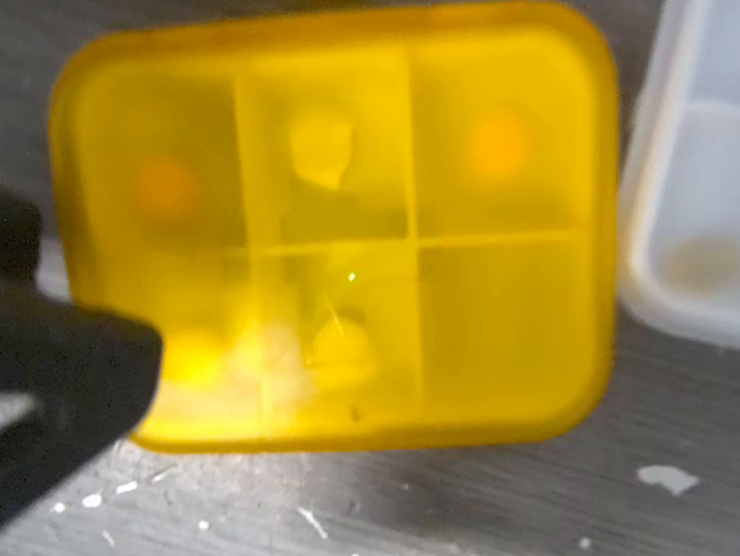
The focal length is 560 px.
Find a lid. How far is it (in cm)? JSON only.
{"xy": [337, 187], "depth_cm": 8.9}
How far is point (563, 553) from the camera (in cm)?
12.4
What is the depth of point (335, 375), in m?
0.09
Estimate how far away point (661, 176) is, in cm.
9.2
